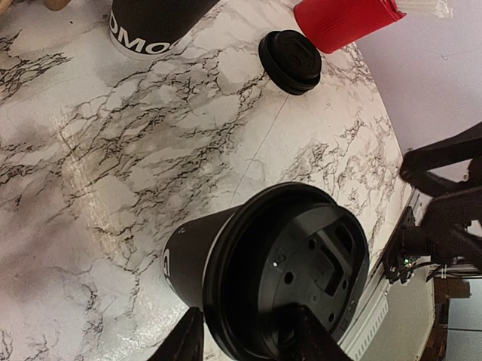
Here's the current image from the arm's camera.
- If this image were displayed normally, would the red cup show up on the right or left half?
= right
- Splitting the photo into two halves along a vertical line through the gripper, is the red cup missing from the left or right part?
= left
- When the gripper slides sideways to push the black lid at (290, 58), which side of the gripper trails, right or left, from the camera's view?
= left
